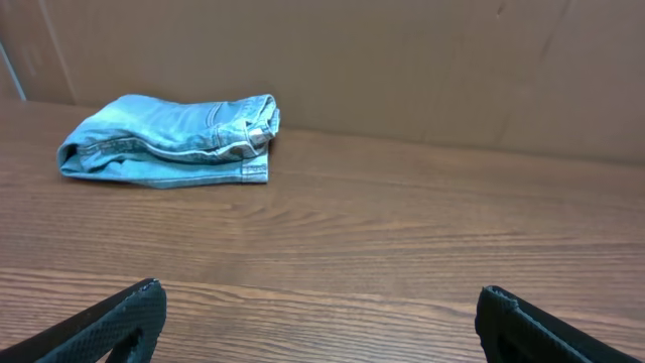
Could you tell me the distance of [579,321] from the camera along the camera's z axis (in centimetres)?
31.2

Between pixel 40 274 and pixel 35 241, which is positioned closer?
pixel 40 274

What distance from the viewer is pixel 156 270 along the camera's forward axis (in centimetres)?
30.7

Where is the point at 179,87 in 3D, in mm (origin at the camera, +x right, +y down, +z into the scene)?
(-257, -170, 580)

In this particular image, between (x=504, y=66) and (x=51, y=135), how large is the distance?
736 mm

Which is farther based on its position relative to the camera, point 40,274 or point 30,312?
point 40,274

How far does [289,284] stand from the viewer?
1.021 ft

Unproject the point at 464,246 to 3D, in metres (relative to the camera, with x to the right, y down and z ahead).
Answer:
(0.166, 0.075, 0.387)

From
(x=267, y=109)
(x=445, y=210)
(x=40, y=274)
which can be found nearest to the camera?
(x=40, y=274)

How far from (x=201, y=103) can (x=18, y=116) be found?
30.0cm

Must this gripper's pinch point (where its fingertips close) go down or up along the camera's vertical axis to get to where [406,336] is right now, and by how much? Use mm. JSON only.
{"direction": "down", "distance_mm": 98}

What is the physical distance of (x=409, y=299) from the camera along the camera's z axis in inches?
12.28

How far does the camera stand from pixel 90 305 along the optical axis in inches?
10.63

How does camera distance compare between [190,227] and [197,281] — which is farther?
[190,227]

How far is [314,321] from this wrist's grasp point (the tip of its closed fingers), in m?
0.205

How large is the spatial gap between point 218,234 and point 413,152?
379 millimetres

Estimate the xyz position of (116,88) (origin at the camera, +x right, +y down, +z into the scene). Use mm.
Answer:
(-374, -170, 583)

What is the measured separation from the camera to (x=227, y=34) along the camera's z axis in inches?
20.73

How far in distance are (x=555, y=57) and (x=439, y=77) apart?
0.622 feet

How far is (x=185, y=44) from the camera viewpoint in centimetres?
53.8

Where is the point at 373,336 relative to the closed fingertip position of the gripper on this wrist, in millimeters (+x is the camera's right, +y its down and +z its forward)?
(43, 96, 181)

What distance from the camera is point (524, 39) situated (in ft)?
1.716

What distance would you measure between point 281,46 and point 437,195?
0.342 metres

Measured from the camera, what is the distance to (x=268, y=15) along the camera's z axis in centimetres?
50.9

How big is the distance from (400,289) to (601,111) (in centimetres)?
56.7

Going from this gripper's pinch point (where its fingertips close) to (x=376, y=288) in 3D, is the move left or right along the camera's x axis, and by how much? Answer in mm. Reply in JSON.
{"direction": "right", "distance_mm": 52}

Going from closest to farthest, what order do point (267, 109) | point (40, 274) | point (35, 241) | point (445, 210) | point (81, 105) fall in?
point (40, 274) → point (35, 241) → point (445, 210) → point (267, 109) → point (81, 105)
